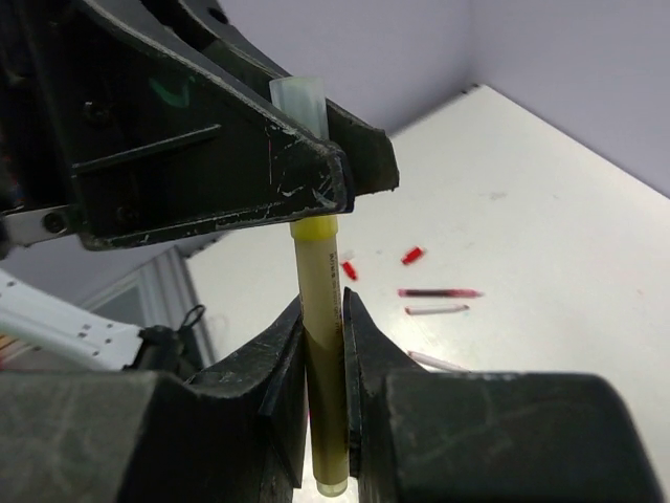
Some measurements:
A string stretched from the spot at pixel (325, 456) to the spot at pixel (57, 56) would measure 13.3 centimeters.
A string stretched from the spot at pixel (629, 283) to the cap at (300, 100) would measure 59.9 centimeters.
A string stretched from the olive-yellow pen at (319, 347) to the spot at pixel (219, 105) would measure 6.4 centimeters.
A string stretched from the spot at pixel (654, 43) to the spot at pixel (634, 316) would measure 33.9 centimeters.
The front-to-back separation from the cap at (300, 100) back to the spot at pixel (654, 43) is 40.6 centimeters.
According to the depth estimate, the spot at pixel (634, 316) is 51.6 centimeters from the camera.
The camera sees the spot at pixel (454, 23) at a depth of 78.2 centimeters.
